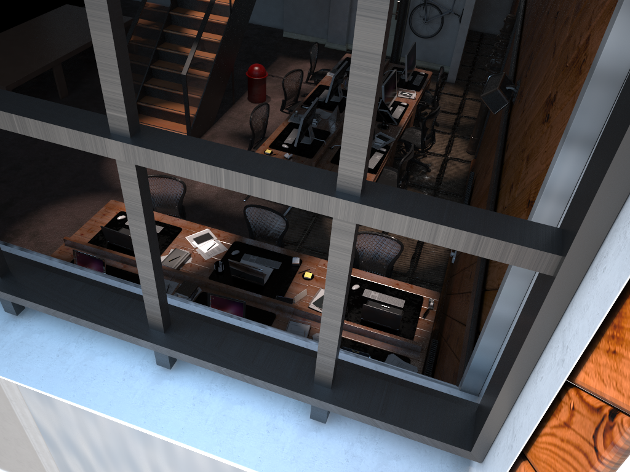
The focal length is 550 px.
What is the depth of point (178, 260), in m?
5.97
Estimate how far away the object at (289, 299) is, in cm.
565.6
